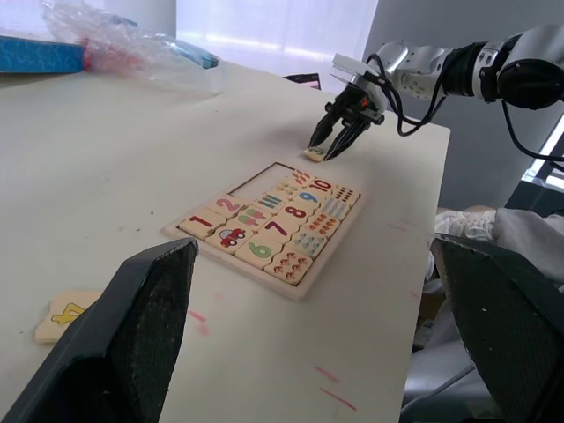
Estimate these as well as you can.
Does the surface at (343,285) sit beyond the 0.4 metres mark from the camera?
no
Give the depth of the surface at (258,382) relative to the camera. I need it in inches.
around 7.6 inches
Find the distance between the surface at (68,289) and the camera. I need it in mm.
around 220 millimetres
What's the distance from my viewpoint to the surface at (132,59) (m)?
around 0.592 metres
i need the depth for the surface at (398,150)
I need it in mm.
around 564 millimetres
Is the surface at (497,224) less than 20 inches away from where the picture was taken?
no
